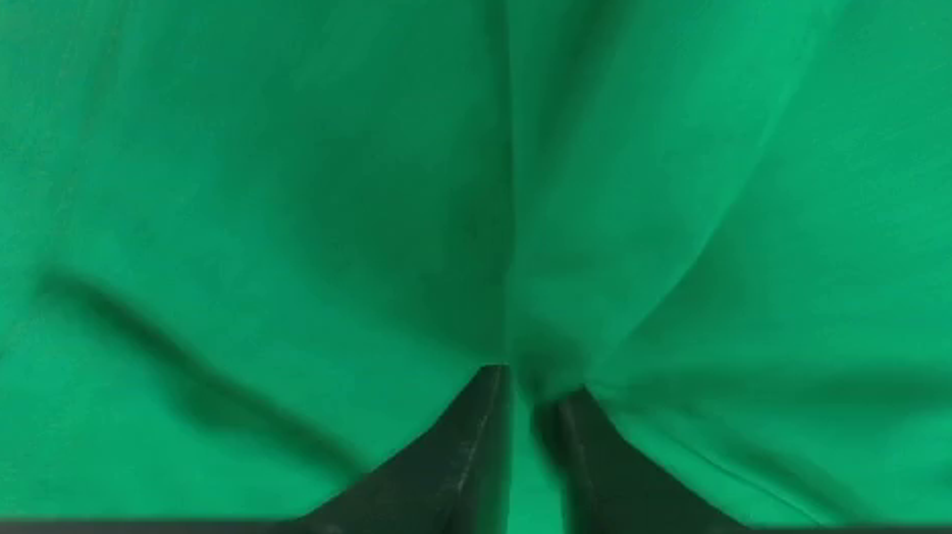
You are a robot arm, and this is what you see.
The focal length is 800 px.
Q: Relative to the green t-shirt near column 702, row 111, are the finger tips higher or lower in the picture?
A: lower
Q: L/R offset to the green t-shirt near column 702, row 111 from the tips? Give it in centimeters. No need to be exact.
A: right 3
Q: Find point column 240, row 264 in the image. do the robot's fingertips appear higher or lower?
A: lower
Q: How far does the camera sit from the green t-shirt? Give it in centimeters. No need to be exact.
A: 12
